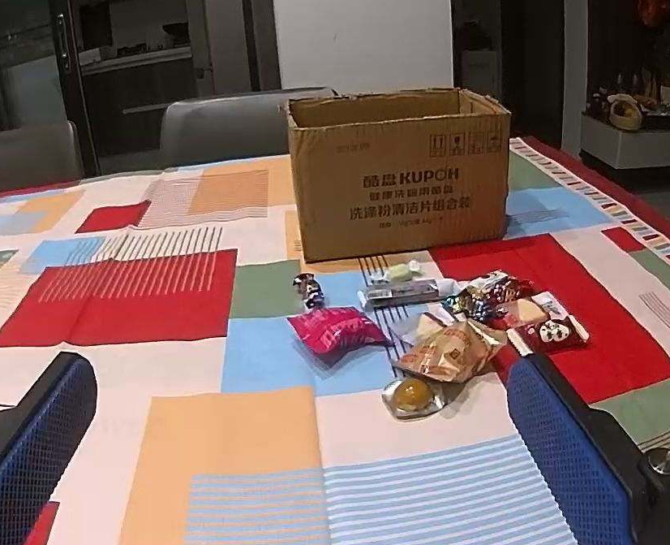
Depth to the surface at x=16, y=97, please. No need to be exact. 1.5 meters
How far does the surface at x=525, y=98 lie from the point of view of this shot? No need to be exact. 3.2 meters
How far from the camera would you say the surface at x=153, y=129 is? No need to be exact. 3.4 meters
